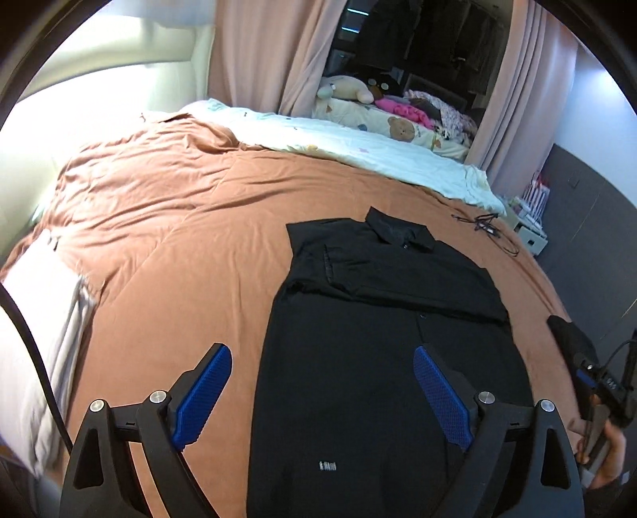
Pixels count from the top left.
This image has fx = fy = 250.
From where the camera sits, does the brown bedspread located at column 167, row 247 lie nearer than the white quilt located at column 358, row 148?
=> Yes
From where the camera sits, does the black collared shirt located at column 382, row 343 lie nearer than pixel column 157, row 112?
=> Yes
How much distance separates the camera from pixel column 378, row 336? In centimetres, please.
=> I'd estimate 35.5 centimetres.
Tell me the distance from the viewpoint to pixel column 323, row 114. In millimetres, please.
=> It's about 1270 millimetres away.
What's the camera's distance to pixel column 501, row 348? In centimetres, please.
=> Around 37.3 centimetres.
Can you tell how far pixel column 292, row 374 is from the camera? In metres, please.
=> Approximately 0.282 metres.
